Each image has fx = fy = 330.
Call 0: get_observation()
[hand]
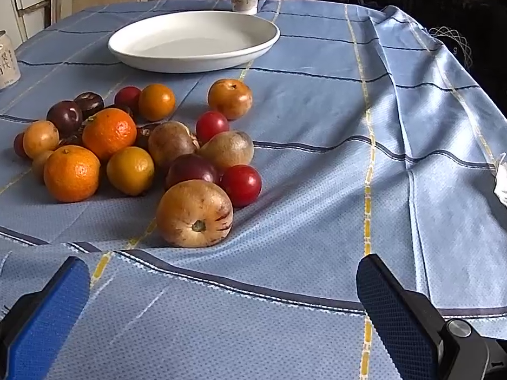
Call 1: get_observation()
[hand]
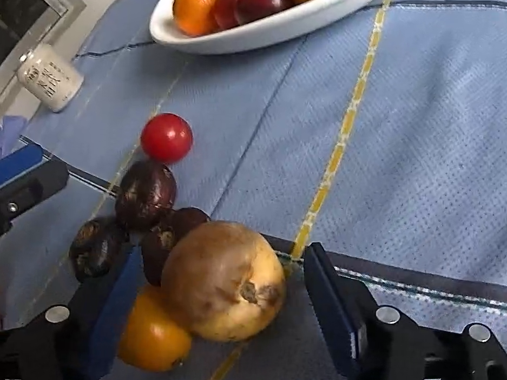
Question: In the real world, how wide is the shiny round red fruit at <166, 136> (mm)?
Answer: 31

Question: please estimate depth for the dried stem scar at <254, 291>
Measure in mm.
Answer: 107

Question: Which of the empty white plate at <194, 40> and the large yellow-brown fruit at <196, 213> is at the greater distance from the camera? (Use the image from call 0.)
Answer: empty white plate

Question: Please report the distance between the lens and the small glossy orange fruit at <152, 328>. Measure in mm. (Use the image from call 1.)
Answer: 113

